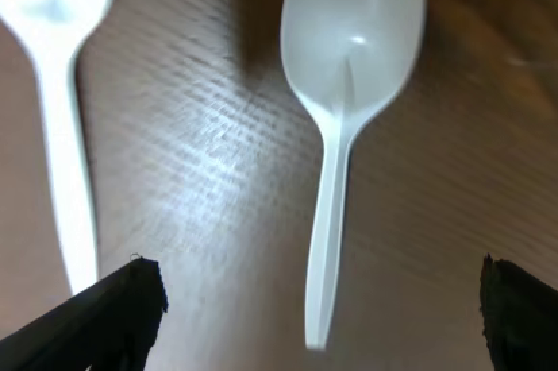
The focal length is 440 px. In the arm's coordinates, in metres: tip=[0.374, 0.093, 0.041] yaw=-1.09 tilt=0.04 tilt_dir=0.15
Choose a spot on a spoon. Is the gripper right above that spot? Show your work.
Spoon: pixel (354, 0)
Spot straight below the gripper: (312, 167)
Gap right in the picture ≈ 0.011 m
Gap up in the picture ≈ 0.053 m
Picture right, in the arm's axes = (cos(yaw), sin(yaw)) = (cos(-1.09), sin(-1.09)) = (0.462, -0.887)
Picture up, in the arm's axes = (-sin(yaw), cos(yaw)) = (0.887, 0.462)
Move = gap right · picture right + gap up · picture up = 0.011 · (0.462, -0.887) + 0.053 · (0.887, 0.462) = (0.052, 0.015) m
Target = tip + move = (0.374, 0.093) + (0.052, 0.015) = (0.426, 0.108) m
Distance to move = √(0.052² + 0.015²) = 0.054 m
Lined up (within 0.02 m)? 0.054 ≥ 0.02, so no
